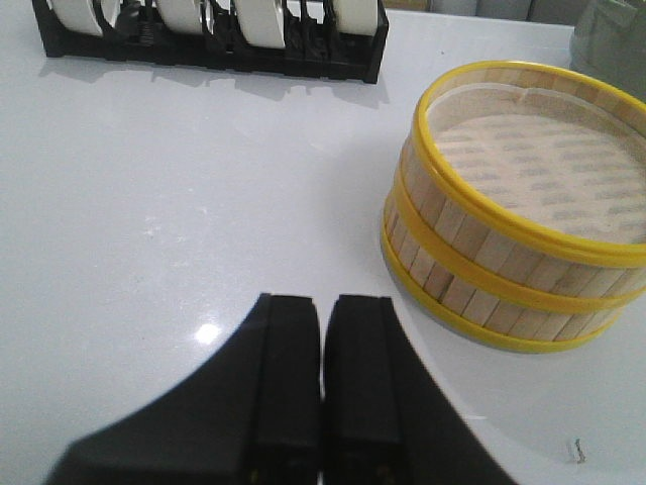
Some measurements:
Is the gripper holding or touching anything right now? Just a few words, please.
No, nothing.
So how far away from us is the surface at x=406, y=297 in this picture, in millimeters?
Close to 414 mm.
What's the camera's distance to the rack at x=217, y=34, in millimeters?
The depth is 618 mm.
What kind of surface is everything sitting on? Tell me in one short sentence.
Everything sits on a smooth, slightly shiny, pale grey-white surface.
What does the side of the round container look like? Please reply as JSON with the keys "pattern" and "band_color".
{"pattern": "vertical strips in light and darker tan", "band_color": "yellow"}
For this image, determine the depth of the surface at x=434, y=60. Answer in millimeters.
About 715 mm from the camera.
Find the depth of the surface at x=95, y=323. Answer in millimeters.
I'd say 361 mm.
